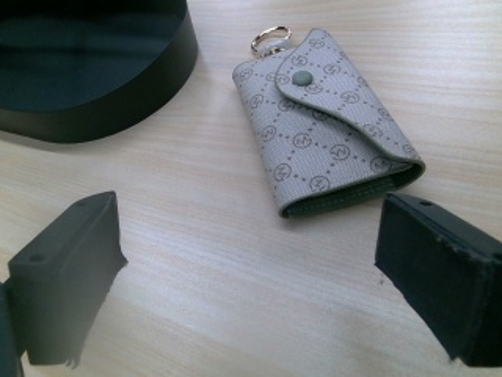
**Question:** Would you say the grey patterned key pouch is wider than 30 millimeters?
(A) No
(B) Yes
**Answer:** (B) Yes

**Question:** right or left: where does the black tray near (52, 71) have to go to get to the grey patterned key pouch?
(A) right
(B) left
**Answer:** (A) right

**Question:** Destination is the black tray near (52, 71). Moving the grey patterned key pouch there: closer to the camera or farther from the camera?
(A) farther
(B) closer
**Answer:** (A) farther

**Question:** To drag the black tray near (52, 71) across to the grey patterned key pouch, does it go up or down in the image?
(A) down
(B) up
**Answer:** (A) down

